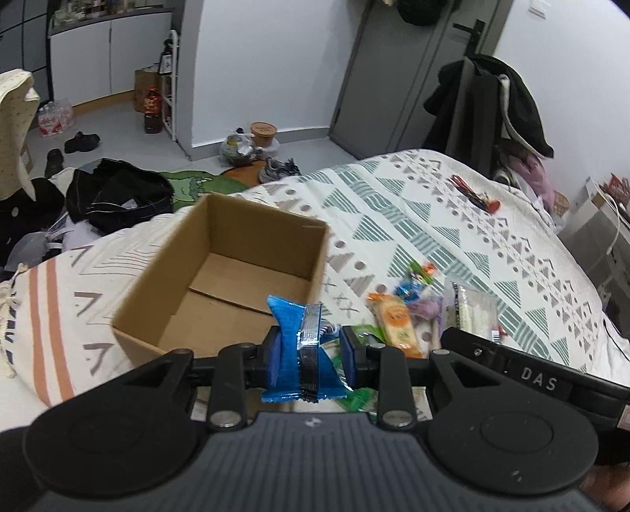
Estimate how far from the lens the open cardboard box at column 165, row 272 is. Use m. It's 0.275 meters away.
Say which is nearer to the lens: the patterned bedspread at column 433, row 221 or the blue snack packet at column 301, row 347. The blue snack packet.
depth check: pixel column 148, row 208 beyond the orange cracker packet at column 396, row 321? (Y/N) Y
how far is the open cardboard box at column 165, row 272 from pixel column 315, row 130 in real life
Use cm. 168.6 centimeters
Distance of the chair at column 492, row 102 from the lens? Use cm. Maybe 65.0 centimeters.
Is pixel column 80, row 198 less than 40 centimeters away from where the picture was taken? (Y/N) N
